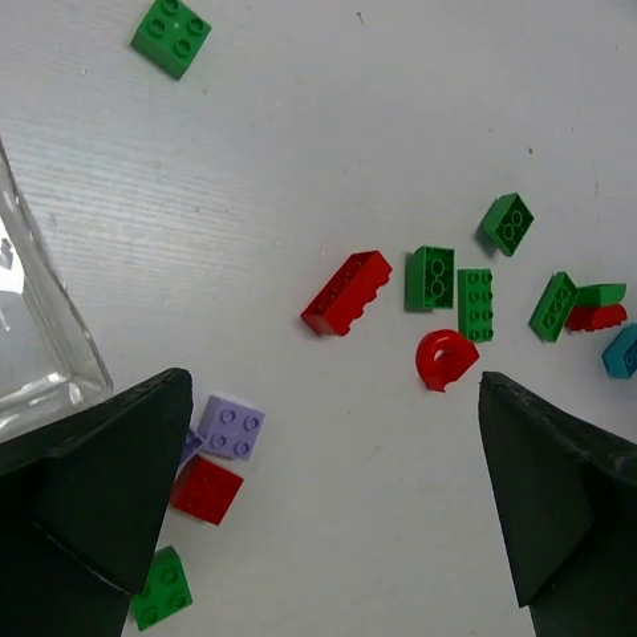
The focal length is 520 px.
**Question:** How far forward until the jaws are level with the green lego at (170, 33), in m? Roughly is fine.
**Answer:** About 0.23 m along the axis.

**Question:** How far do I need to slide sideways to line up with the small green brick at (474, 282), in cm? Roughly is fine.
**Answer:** I'd say 11 cm to the right.

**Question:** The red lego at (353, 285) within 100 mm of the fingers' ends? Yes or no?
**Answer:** No.

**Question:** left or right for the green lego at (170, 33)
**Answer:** Left!

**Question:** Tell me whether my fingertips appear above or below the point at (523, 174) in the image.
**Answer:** In the image, the fingertips are below the point at (523, 174).

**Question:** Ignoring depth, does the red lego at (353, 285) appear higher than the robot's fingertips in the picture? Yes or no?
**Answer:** Yes.

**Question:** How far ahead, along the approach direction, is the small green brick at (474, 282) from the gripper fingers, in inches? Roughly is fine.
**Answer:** Estimated 9 in.

